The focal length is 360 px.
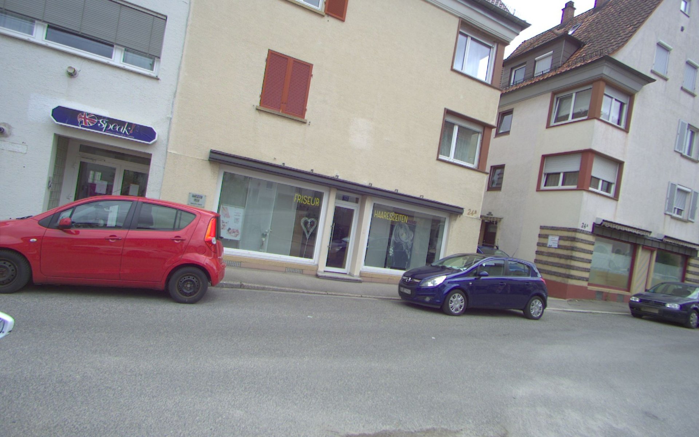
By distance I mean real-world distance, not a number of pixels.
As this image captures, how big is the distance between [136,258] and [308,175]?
539cm

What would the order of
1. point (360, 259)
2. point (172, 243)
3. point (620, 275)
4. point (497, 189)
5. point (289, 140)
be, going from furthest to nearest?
1. point (497, 189)
2. point (620, 275)
3. point (360, 259)
4. point (289, 140)
5. point (172, 243)

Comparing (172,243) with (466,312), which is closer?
(172,243)

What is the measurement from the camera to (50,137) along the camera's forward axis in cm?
790

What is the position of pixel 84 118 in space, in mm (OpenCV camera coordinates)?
(-5902, -2350, 7960)

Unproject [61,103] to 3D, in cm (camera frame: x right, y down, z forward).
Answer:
(-640, -264, 793)

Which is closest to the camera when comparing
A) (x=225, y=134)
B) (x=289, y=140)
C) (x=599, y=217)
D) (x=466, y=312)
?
(x=466, y=312)

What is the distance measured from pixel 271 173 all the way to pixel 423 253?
5916 millimetres

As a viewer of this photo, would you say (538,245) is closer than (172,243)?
No

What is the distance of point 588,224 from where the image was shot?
49.2ft

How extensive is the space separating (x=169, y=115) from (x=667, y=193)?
2120 centimetres

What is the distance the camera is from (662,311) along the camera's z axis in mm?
11817

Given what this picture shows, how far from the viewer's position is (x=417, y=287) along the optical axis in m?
8.13

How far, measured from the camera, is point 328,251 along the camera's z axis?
1095 cm

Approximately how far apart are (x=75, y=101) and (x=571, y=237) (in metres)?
17.1

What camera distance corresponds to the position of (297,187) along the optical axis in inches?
404

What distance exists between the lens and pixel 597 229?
49.7 ft

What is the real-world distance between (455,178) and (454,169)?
317 mm

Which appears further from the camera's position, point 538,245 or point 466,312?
point 538,245

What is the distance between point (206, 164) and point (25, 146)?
11.9ft

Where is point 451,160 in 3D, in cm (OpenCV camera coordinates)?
(343, -223, 1230)

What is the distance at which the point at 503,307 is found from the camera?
8.55 metres

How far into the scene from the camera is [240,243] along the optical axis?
988 cm
